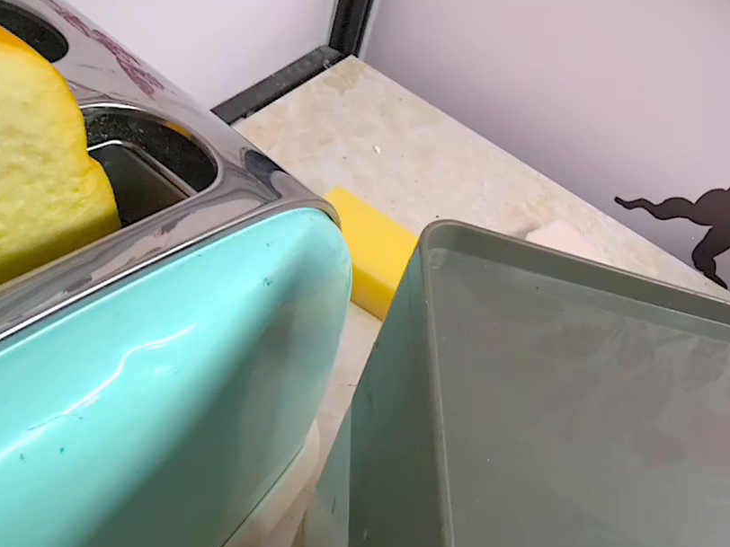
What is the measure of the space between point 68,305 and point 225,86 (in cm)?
50.3

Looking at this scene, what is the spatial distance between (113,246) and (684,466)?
0.158 meters

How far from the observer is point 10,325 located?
0.137 m

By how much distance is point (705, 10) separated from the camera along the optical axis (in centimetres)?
61.6

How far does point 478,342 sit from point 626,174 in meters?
0.647

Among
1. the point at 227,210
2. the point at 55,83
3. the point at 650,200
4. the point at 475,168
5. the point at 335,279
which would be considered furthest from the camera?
the point at 650,200

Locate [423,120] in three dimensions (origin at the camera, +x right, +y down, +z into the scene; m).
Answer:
(0.070, -0.153, 0.683)

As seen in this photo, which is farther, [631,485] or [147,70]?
[147,70]

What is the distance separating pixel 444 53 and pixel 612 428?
2.241 feet

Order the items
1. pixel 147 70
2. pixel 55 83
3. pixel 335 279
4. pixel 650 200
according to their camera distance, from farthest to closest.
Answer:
pixel 650 200 > pixel 147 70 > pixel 335 279 > pixel 55 83

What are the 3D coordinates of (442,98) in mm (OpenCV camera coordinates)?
(106, -206, 798)

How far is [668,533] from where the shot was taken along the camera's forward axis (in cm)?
13.4

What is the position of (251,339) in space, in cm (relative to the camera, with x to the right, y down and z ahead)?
(-3.1, 1.9, 17.9)

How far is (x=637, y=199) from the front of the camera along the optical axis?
0.737 metres

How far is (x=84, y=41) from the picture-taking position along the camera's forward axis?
230 mm

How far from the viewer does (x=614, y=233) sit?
65.8 cm

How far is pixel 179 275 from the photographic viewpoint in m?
0.162

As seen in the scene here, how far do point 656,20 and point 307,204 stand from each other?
0.600 meters

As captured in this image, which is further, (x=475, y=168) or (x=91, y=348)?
(x=475, y=168)

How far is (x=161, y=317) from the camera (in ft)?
0.509

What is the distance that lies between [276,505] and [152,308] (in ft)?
0.565

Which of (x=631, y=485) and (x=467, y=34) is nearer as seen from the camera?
(x=631, y=485)

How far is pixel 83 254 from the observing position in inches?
6.24
